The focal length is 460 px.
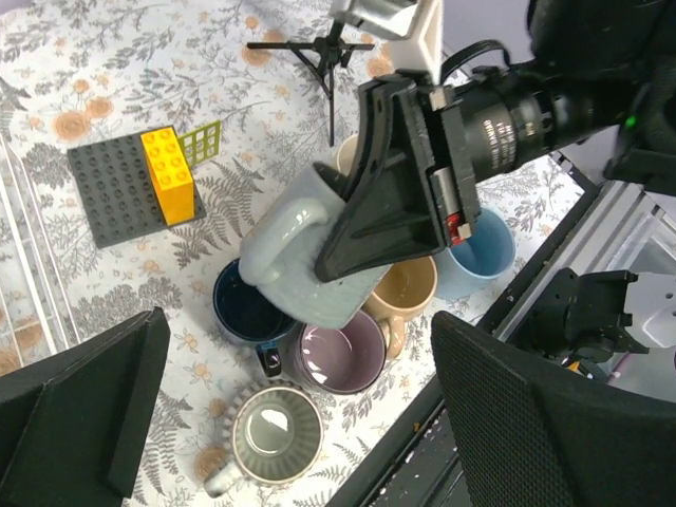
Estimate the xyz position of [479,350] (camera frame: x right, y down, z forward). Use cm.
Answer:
(3.3, 2.3, 11.0)

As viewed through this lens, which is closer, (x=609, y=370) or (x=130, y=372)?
(x=130, y=372)

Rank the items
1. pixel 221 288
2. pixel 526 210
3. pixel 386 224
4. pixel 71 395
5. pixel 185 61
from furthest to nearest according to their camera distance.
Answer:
pixel 526 210 > pixel 185 61 > pixel 221 288 > pixel 386 224 > pixel 71 395

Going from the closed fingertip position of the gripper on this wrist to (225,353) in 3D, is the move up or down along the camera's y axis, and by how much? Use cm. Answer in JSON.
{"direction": "down", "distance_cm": 9.1}

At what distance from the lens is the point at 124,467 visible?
0.355ft

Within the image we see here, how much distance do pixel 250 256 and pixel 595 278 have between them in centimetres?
41.2

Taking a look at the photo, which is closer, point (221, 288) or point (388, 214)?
point (388, 214)

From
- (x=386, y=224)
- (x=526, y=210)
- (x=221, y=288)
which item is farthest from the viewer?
(x=526, y=210)

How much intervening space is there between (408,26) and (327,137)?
0.39 m

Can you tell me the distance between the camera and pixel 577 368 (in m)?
0.62

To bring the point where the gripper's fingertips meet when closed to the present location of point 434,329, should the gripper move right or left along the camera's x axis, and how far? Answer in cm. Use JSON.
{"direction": "right", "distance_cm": 4.5}

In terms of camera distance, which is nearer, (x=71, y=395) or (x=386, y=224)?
(x=71, y=395)

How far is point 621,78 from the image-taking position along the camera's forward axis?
254 millimetres

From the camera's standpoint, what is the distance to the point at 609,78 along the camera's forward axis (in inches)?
10.08

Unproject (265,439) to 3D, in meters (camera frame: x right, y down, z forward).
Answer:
(-0.078, 0.200, 0.479)

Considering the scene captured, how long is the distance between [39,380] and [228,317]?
431mm

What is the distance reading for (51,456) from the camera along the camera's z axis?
3.04 inches

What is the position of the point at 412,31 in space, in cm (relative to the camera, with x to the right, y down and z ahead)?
(3.8, -11.5, 23.8)

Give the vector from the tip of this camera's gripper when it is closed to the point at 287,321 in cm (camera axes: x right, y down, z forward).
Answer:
(-3.9, 5.1, 32.5)

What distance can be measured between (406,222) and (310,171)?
7.5 cm

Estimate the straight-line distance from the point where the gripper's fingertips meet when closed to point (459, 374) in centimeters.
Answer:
5.4

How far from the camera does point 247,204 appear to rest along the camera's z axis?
55.9cm

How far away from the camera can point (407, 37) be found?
24.3 centimetres

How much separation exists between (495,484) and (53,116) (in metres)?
0.61

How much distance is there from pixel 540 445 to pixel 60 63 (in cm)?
66.3

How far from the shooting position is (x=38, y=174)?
498 mm

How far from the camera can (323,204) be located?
0.28 meters
